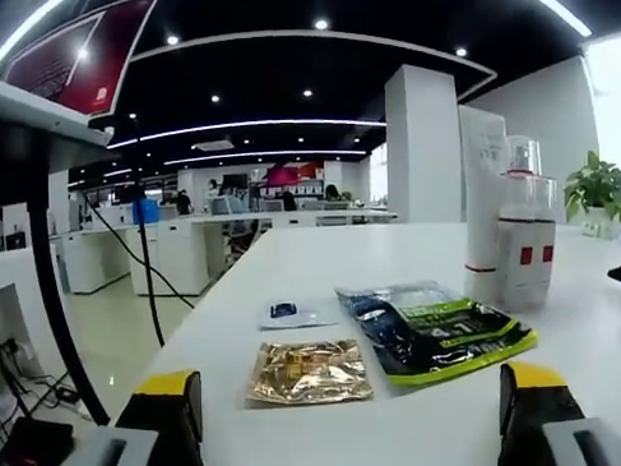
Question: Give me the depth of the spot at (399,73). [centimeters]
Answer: 267.7 cm

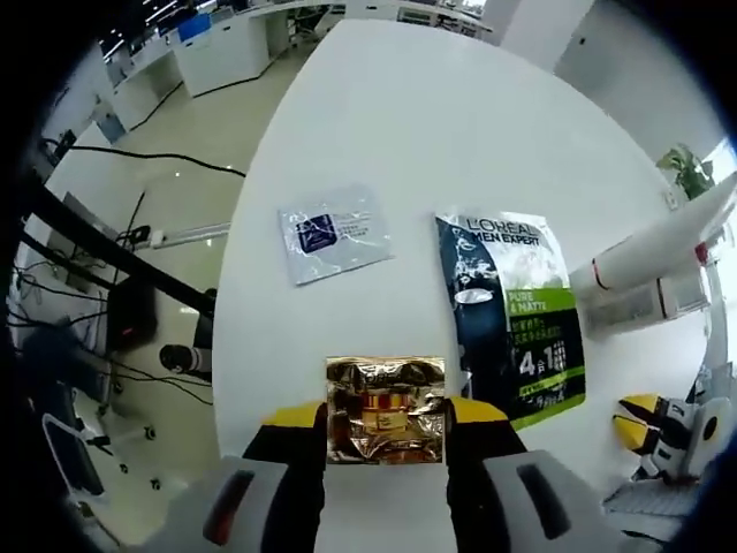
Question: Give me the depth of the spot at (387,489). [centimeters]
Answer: 10.2 cm

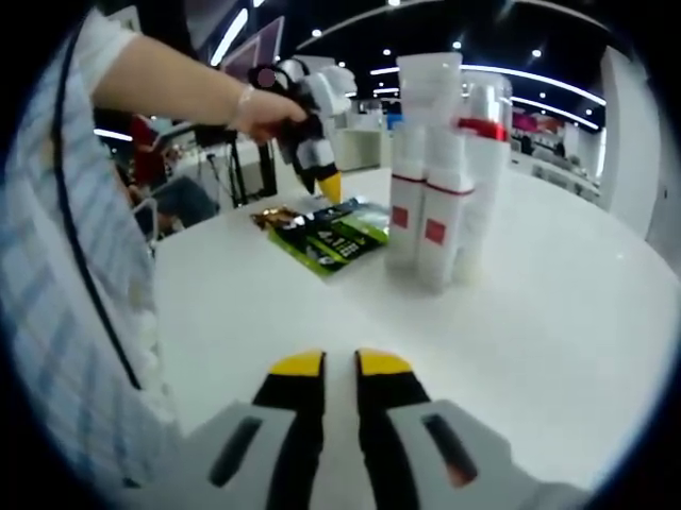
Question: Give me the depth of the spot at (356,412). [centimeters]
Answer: 9.5 cm

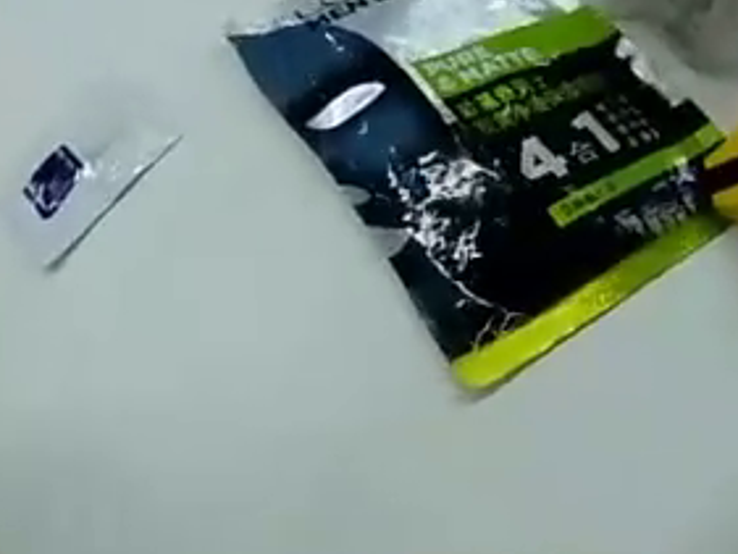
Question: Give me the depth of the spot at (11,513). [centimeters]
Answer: 12.8 cm

